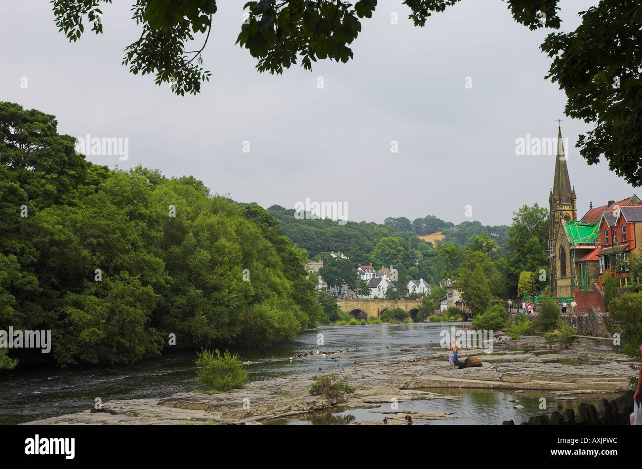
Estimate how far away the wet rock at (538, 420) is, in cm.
989.8
